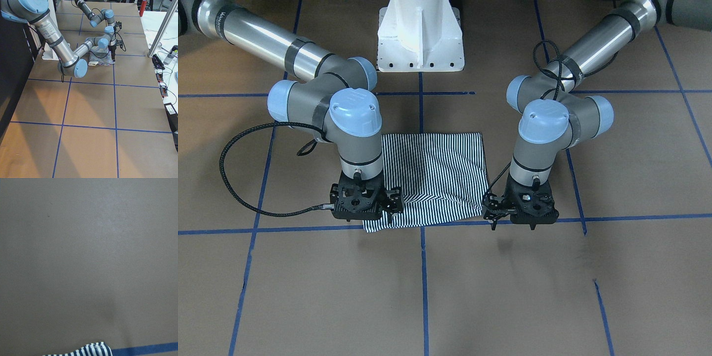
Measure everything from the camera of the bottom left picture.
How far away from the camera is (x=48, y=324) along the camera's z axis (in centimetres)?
20.3

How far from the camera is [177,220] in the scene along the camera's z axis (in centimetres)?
24.6

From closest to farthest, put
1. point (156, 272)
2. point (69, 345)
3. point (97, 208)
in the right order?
point (69, 345), point (156, 272), point (97, 208)

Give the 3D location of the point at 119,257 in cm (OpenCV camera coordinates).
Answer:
(4.1, -1.3, 22.8)

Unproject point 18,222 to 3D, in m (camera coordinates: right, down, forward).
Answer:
(-0.097, -0.061, 0.238)

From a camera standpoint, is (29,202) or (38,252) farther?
(29,202)

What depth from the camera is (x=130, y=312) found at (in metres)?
0.21

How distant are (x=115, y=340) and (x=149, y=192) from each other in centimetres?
21.5

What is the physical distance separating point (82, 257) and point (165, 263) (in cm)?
11.0

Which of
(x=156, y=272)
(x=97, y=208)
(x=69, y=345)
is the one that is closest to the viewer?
(x=69, y=345)

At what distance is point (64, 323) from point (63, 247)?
0.321 ft

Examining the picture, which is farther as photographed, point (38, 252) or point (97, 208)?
point (97, 208)

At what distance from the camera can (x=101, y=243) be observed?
0.764ft

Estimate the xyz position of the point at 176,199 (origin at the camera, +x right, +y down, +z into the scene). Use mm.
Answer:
(131, -101, 255)

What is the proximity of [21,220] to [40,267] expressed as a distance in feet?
0.24

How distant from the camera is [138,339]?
20.1 centimetres

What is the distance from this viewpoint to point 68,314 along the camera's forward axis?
207 mm

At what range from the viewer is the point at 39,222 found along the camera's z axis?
0.24 metres

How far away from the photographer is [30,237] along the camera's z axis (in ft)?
0.76

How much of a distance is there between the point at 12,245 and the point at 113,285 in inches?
5.62

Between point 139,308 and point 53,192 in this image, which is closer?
point 139,308

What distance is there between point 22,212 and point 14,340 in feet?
0.55

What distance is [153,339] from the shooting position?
20.1 centimetres
